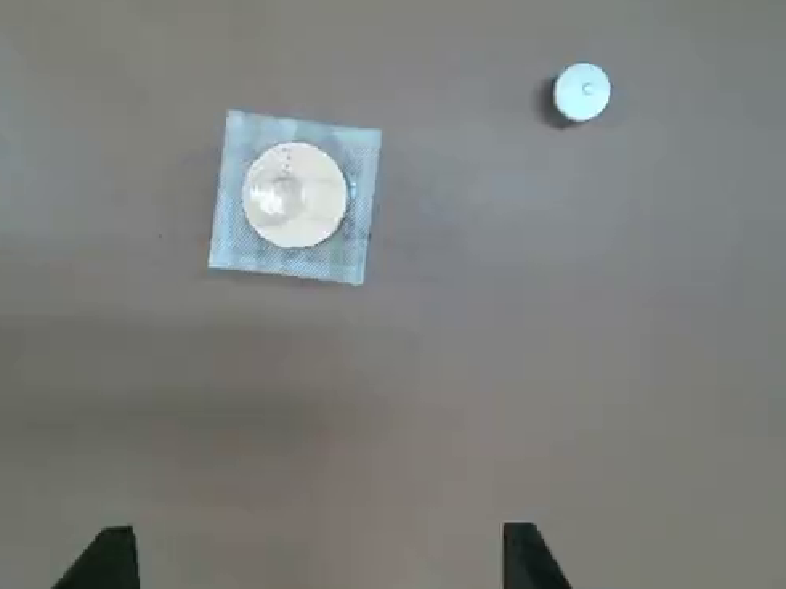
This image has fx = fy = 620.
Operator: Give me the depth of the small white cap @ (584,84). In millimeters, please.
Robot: 579 mm
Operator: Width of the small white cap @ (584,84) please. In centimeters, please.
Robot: 5.3 cm
